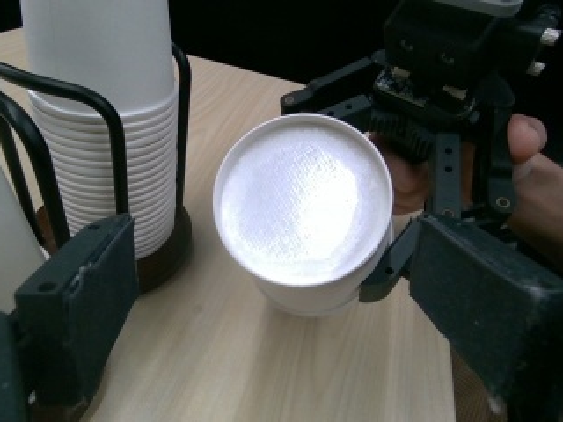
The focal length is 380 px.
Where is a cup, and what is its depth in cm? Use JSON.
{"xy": [303, 189], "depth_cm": 11.6}
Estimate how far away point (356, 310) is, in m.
0.241
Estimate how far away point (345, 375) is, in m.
0.207
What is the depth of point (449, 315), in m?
0.080
